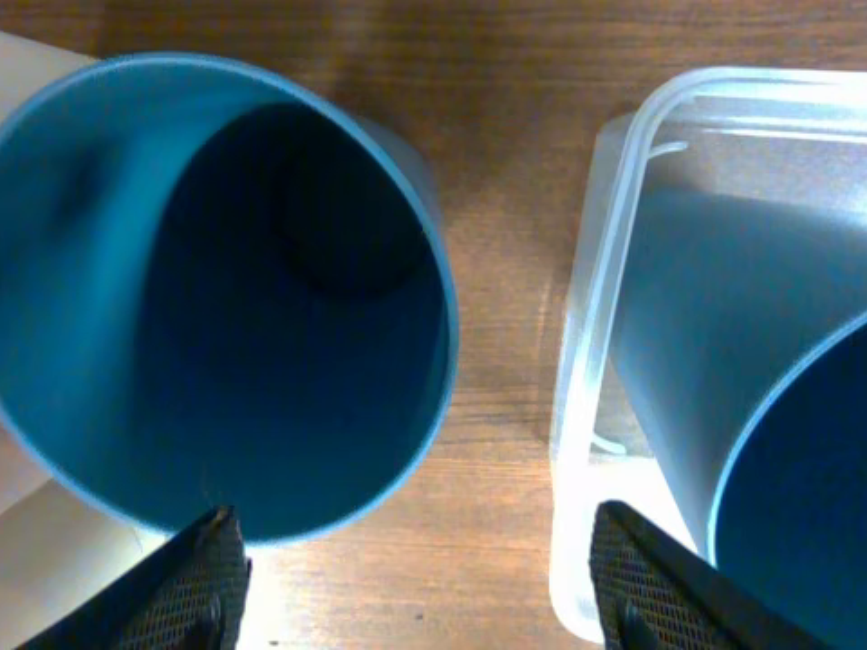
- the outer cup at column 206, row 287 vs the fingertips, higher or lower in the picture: higher
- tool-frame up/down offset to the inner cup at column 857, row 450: down: 2.9 centimetres
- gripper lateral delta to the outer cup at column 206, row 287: left: 7.0 centimetres
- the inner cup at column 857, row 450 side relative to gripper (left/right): right
